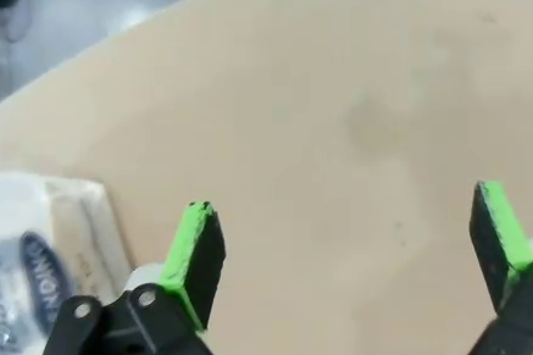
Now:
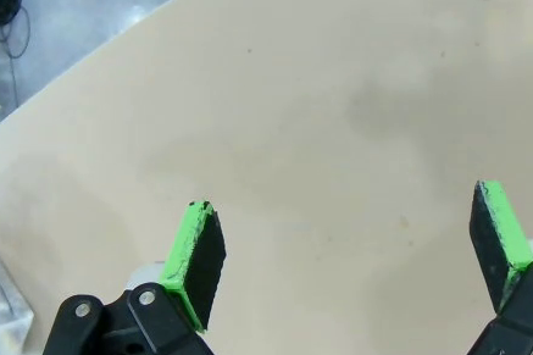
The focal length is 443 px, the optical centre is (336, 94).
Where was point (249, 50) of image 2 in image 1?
[266, 53]
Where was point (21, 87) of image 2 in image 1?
[17, 72]
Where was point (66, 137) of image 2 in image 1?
[75, 120]
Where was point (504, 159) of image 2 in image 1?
[497, 173]
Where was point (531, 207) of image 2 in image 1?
[518, 220]
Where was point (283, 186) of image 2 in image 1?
[288, 183]
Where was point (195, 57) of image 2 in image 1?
[213, 55]
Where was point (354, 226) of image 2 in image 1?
[352, 226]
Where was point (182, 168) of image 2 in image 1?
[190, 160]
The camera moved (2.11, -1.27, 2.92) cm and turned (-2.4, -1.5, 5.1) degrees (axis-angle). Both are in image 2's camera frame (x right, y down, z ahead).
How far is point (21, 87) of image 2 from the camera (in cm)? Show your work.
Same point in image 1: (17, 72)
Lens distortion: too large to triangulate
Estimated depth ≈ 178.5 cm
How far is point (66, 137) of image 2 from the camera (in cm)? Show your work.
Same point in image 1: (75, 120)
Lens distortion: too large to triangulate
Estimated depth ≈ 51.7 cm
